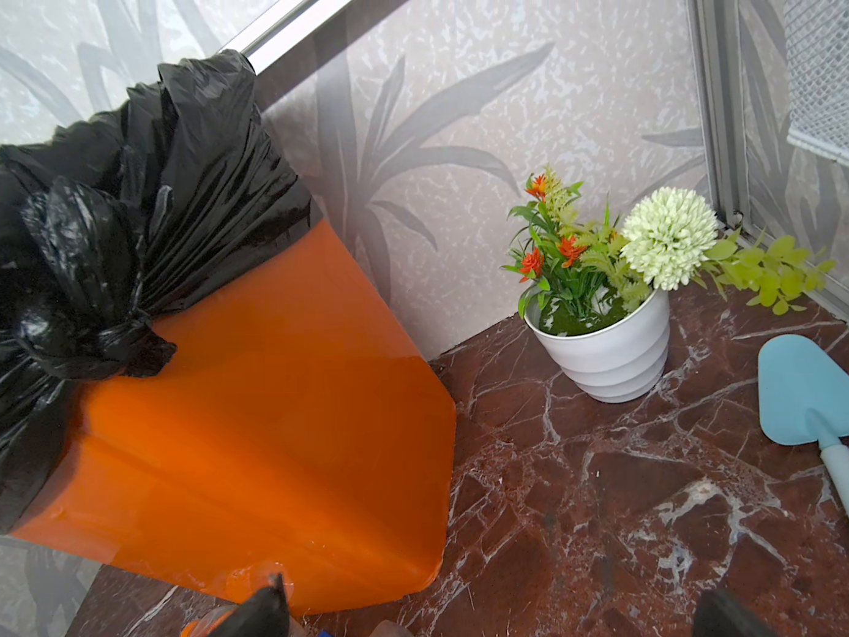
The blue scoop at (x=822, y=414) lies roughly 34.8 cm from the fingertips.
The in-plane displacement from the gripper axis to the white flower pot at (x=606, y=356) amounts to 10.7 cm right and 6.1 cm down.
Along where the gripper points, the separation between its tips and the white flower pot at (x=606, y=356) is 25.8 cm.
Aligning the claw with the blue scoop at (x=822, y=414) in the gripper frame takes 26.6 cm right and 8.5 cm down.
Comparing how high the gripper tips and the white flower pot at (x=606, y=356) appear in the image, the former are lower.
